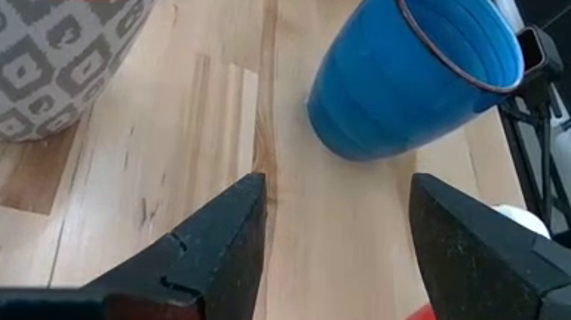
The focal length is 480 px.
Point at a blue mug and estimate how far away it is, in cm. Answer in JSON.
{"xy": [418, 64], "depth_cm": 21.6}
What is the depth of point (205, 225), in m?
0.077
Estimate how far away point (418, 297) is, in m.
0.268
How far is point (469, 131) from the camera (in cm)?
38.0
